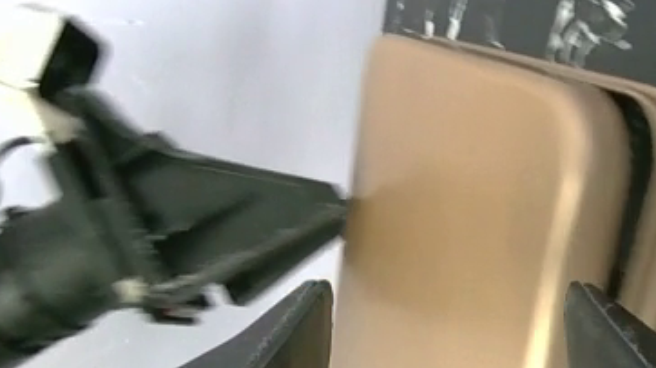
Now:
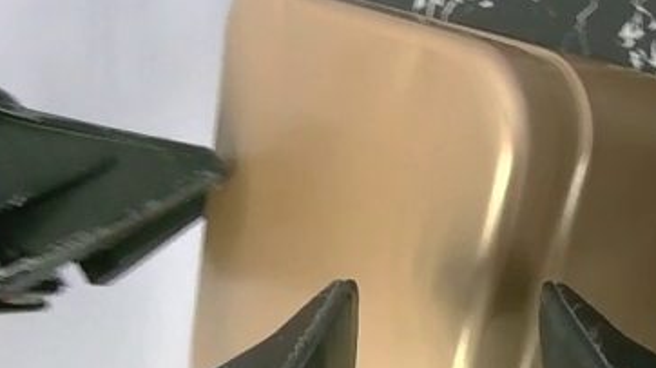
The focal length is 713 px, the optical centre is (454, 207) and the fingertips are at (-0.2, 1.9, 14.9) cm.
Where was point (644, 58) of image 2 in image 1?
out of view
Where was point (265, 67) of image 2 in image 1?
[391, 111]
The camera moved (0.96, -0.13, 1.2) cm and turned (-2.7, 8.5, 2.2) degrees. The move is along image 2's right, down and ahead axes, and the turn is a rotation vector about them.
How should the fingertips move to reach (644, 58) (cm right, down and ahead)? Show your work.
Match in image 1: out of view, so can't triangulate
Estimated depth ≈ 20.3 cm
Right of the camera = (x − centre x) × depth ÷ focal length = (644 − 454) × 20.3 ÷ 713 = 5.4 cm
Down from the camera = (y − centre y) × depth ÷ focal length = (58 − 207) × 20.3 ÷ 713 = -4.2 cm
Offset = (right, down, depth) − fingertips = (5.4, -4.2, 20.3) − (-0.2, 1.9, 14.9) = (5.6, -6.1, 5.4) cm
Would the fingertips close on that exact spot? no
